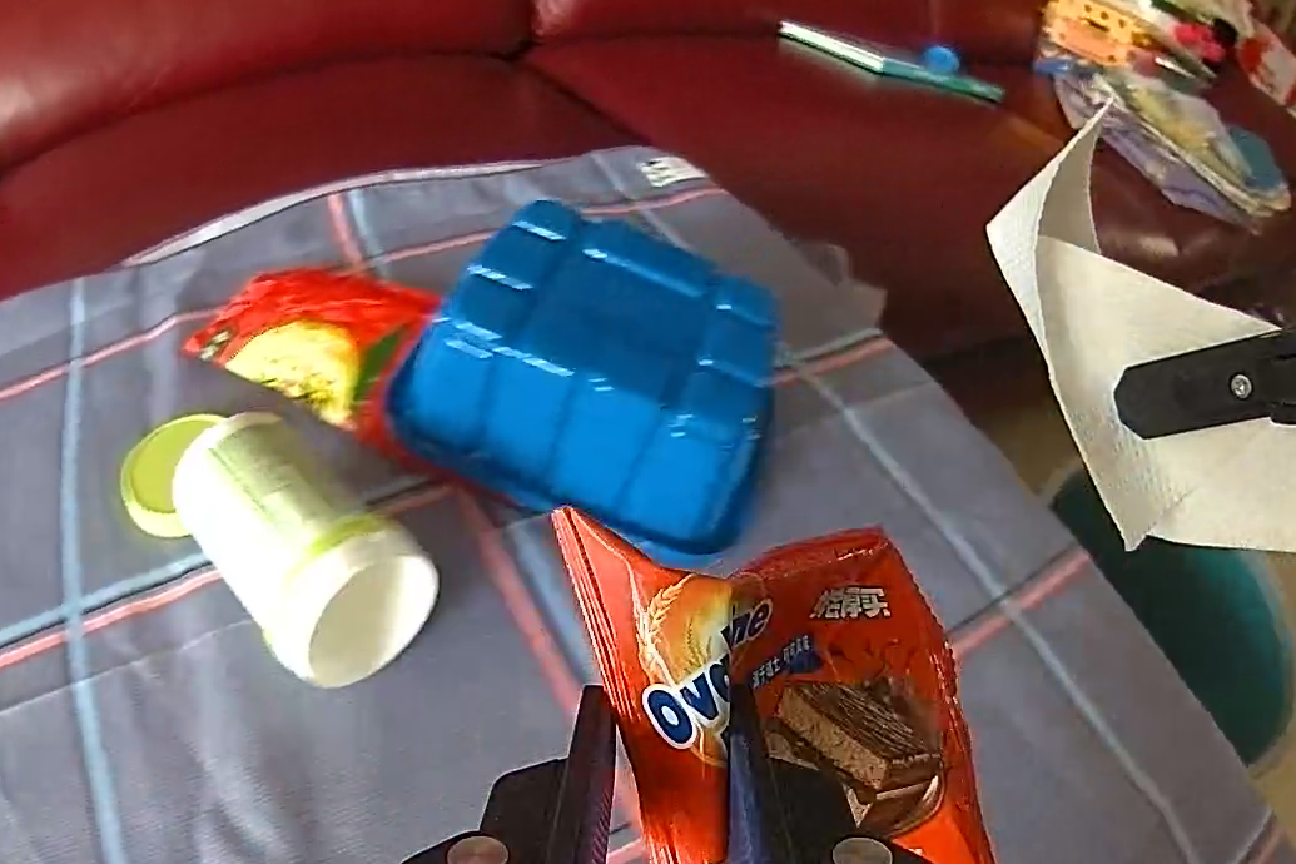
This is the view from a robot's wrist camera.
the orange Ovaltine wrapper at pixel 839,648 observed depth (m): 0.146
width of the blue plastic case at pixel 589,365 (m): 0.117
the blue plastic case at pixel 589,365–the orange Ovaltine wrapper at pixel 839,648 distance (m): 0.139
